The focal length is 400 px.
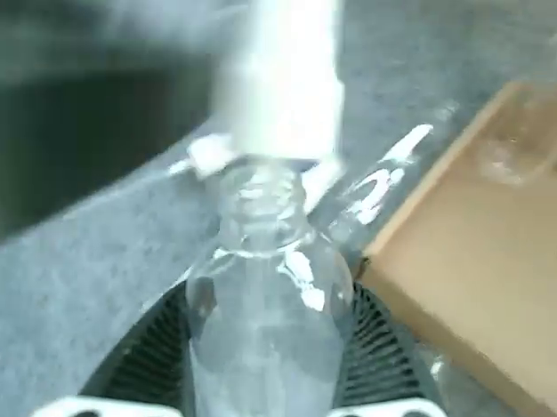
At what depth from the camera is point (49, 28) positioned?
85 millimetres

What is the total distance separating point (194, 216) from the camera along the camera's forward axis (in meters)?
0.250

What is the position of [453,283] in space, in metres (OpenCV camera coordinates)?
(0.097, 0.042, 0.222)

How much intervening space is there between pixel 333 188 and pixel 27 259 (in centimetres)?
18.9

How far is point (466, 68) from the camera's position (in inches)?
11.80

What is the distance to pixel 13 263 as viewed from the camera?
0.788ft

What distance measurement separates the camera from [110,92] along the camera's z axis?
3.46 inches

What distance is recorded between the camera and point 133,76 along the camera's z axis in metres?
0.089

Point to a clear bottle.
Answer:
(259,281)

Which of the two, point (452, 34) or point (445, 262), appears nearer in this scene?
point (445, 262)

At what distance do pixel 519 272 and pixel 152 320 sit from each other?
208 mm

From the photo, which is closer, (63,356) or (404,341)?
(404,341)

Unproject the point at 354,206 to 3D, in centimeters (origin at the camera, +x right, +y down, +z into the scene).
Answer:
(4.7, -0.1, 24.9)

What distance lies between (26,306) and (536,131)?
311 mm

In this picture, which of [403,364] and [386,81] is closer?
[403,364]

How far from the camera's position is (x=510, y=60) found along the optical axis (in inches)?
11.88

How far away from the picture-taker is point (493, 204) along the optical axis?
0.803 ft
